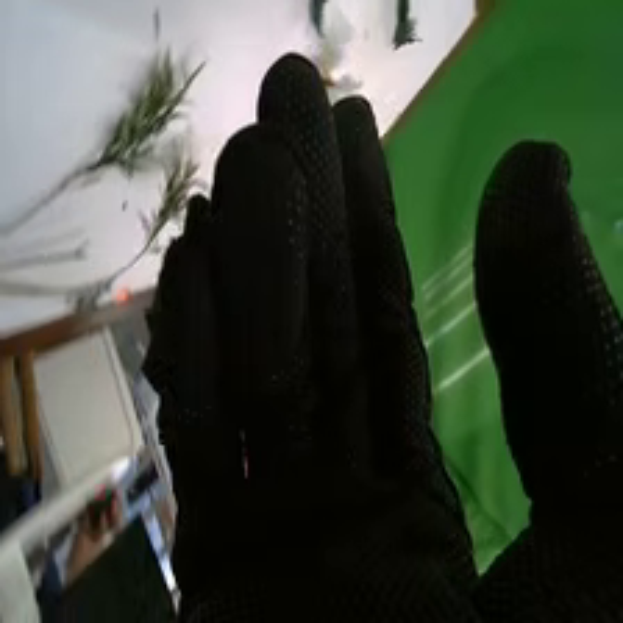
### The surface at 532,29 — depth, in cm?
The photo places the surface at 532,29 at a depth of 108.9 cm.

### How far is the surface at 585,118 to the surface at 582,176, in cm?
The distance separating the surface at 585,118 and the surface at 582,176 is roughly 10.6 cm.

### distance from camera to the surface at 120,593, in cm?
The surface at 120,593 is at a depth of 81.3 cm.

